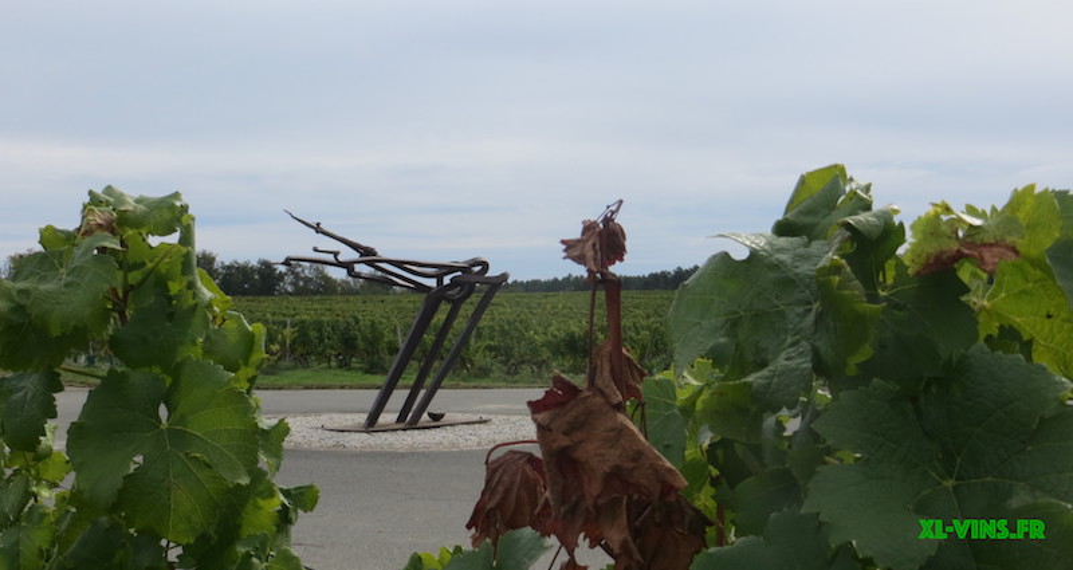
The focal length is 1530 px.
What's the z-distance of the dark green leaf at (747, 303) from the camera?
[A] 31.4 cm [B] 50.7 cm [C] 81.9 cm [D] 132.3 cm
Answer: C
